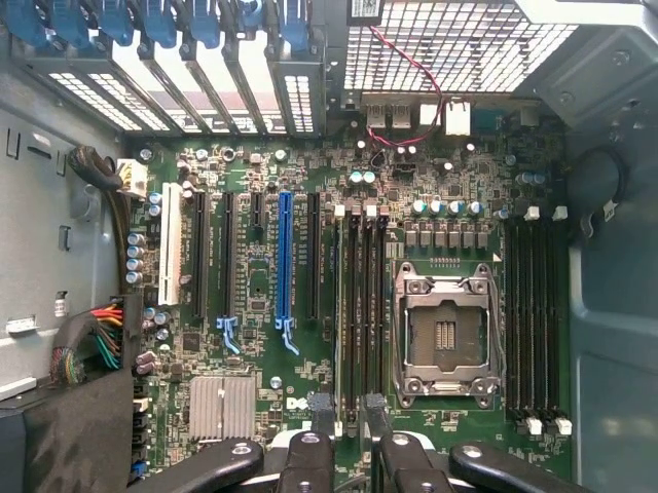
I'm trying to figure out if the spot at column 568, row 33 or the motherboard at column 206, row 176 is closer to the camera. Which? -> That's the spot at column 568, row 33.
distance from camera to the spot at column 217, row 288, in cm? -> 29.5 cm or so.
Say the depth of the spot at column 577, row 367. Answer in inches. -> Roughly 11.2 in.
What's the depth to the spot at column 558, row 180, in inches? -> Approximately 11.8 in.
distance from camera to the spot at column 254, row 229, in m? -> 0.298 m or so.
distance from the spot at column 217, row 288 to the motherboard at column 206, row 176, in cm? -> Roughly 8.4 cm in a straight line.
